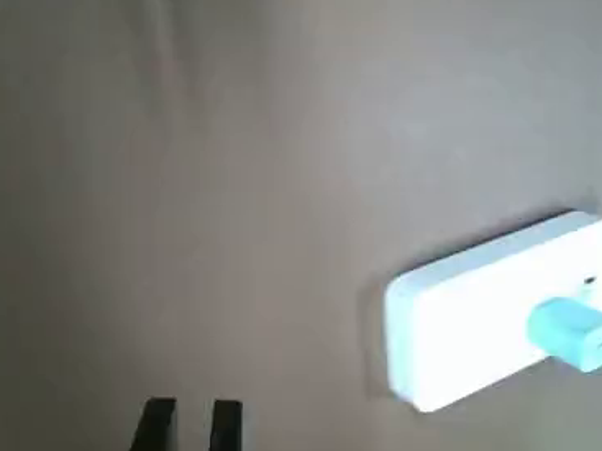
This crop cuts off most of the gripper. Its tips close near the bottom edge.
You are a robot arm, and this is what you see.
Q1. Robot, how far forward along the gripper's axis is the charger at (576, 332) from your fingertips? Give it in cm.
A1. 23.7 centimeters

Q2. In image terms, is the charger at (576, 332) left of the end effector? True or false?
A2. false

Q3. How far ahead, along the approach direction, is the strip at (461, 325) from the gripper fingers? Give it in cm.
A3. 23.3 centimeters

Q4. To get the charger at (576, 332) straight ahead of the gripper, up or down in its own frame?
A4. down

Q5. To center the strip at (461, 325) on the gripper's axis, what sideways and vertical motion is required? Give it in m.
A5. 0.145 meters to the right, 0.039 meters down

